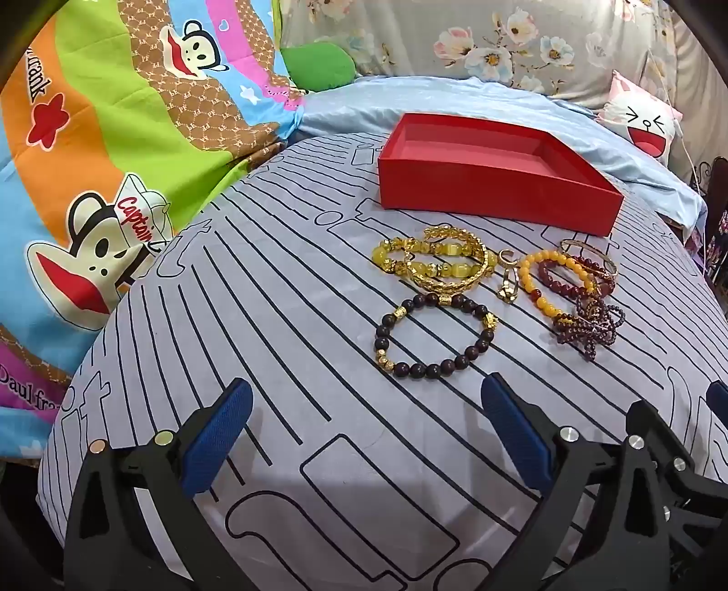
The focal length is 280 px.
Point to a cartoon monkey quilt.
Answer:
(105, 150)

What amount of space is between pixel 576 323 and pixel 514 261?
0.068m

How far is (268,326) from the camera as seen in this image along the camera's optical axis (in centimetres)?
16.9

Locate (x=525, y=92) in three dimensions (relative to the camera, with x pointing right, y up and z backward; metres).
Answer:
(0.714, 0.903, -0.840)

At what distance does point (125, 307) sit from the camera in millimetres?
189

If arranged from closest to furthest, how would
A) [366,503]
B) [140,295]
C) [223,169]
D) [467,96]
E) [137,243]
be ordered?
1. [366,503]
2. [140,295]
3. [137,243]
4. [223,169]
5. [467,96]

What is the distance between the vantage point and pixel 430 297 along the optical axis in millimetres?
168

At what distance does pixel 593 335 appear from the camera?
0.423ft

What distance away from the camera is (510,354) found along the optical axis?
0.140 metres

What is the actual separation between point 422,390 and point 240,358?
0.346 ft

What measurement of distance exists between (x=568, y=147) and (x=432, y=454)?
397mm

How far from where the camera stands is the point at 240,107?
0.427 metres

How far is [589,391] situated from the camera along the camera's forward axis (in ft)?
0.376

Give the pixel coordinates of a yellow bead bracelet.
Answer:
(459, 270)

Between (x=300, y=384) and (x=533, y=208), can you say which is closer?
(x=300, y=384)

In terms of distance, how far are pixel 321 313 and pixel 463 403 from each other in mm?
99

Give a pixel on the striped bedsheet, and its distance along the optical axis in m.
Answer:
(282, 346), 0.158 m

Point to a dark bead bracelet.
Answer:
(435, 332)

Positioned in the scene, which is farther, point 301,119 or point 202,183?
point 301,119

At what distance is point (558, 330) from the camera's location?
0.145 meters

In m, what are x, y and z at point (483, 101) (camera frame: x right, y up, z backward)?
(0.339, 0.553, -0.602)
